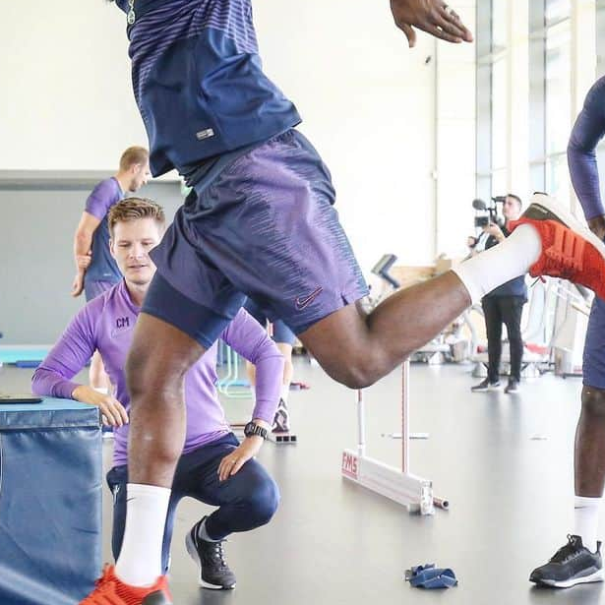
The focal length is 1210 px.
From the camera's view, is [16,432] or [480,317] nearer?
[16,432]

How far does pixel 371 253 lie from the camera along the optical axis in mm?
16008

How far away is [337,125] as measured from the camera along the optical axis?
52.5ft

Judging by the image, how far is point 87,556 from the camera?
2885 millimetres

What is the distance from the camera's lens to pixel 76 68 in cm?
1542

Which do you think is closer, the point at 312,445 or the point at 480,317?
the point at 312,445

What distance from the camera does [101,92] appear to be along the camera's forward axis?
1547 cm

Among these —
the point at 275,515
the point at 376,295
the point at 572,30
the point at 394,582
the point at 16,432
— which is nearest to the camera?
the point at 16,432

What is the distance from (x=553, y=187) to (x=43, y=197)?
6.58 metres

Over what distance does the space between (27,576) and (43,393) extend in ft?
1.82

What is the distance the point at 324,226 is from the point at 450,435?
4.78 metres

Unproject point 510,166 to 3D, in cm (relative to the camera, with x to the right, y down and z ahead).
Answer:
(237, -155, 1397)

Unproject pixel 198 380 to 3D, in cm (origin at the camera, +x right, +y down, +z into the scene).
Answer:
(-29, 22, 337)

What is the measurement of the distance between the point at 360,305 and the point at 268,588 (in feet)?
4.47

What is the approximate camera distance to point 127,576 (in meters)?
2.16

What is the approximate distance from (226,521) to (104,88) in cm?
1290

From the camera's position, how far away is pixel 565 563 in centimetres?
331

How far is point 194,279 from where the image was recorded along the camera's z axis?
2222 millimetres

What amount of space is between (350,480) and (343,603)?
2.13 m

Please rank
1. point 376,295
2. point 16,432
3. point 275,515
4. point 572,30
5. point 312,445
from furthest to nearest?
point 376,295 > point 572,30 > point 312,445 > point 275,515 > point 16,432

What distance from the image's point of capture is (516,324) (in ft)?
31.4

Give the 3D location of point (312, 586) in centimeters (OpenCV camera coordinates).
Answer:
(3, 77, 330)
